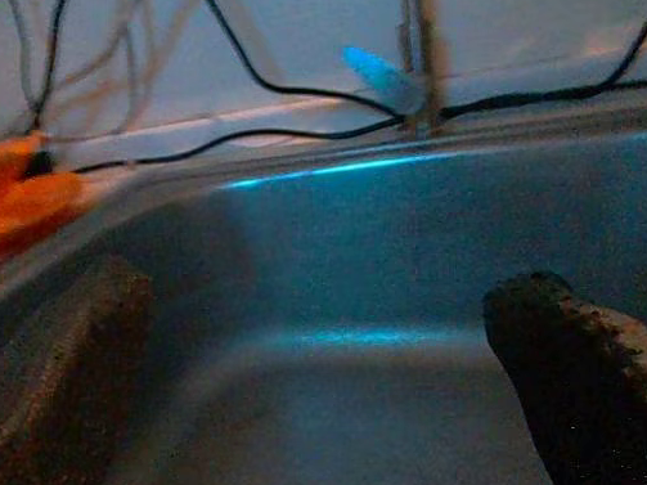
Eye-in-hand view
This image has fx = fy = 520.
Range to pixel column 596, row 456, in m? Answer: 0.073 meters.
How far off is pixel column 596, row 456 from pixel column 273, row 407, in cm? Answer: 33.8 centimeters.
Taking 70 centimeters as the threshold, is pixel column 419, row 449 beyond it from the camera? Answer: No.
